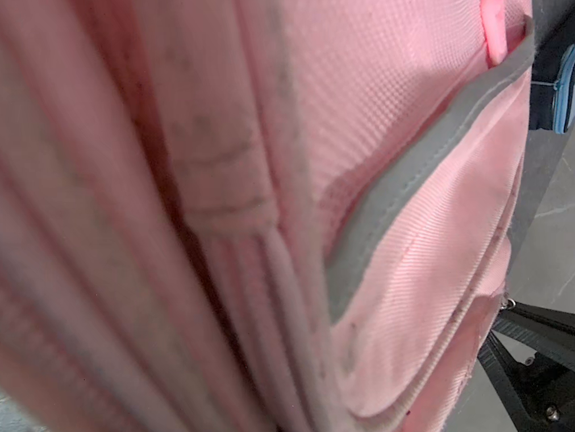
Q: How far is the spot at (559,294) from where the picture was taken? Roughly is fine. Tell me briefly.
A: In camera coordinates, the spot at (559,294) has a depth of 0.74 m.
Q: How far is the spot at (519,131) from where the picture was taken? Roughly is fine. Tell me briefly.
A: In camera coordinates, the spot at (519,131) has a depth of 0.20 m.
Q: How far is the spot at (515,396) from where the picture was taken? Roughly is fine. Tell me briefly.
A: In camera coordinates, the spot at (515,396) has a depth of 0.23 m.
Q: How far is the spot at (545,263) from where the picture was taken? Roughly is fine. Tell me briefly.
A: In camera coordinates, the spot at (545,263) has a depth of 0.76 m.
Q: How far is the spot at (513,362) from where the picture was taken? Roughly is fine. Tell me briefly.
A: In camera coordinates, the spot at (513,362) has a depth of 0.24 m.
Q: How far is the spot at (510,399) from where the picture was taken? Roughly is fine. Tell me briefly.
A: In camera coordinates, the spot at (510,399) has a depth of 0.23 m.
